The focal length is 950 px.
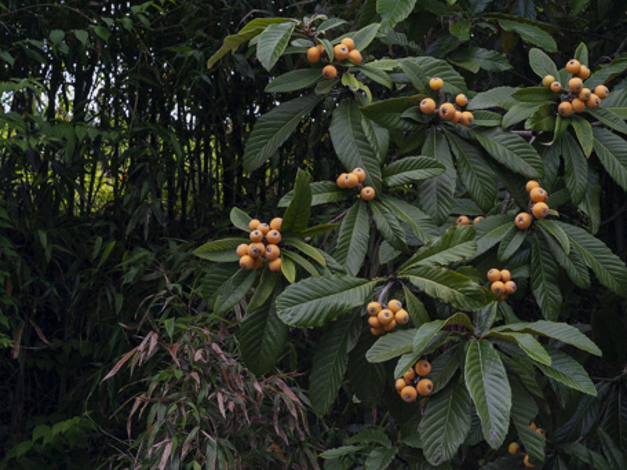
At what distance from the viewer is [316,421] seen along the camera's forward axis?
225 cm

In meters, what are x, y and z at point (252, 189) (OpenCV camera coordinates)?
(-0.16, -0.13, 2.70)

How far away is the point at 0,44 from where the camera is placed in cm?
265

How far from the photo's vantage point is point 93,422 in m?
2.53

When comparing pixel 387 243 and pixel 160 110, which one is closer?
pixel 387 243

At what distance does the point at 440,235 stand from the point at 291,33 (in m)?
0.38

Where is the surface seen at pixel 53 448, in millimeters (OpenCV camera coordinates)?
(-700, 583, 2768)

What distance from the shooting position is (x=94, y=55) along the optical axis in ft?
9.11

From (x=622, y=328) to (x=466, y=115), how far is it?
55 cm

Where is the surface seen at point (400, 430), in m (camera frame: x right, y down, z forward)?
(0.14, 0.31, 1.51)

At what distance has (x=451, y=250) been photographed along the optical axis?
1291mm

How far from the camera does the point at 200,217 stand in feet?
9.04

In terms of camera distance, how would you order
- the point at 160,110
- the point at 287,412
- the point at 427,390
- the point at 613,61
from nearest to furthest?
1. the point at 427,390
2. the point at 613,61
3. the point at 287,412
4. the point at 160,110

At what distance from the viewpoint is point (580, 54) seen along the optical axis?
150cm

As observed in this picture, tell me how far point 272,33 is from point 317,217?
67cm

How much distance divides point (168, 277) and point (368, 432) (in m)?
0.93

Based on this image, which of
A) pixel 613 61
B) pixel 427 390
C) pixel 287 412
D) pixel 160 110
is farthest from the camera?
pixel 160 110

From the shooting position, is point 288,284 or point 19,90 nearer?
point 288,284

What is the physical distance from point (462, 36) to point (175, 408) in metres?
1.04

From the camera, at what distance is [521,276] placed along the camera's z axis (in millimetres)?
1422

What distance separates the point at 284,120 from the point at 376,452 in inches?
23.3

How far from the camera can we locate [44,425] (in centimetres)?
270
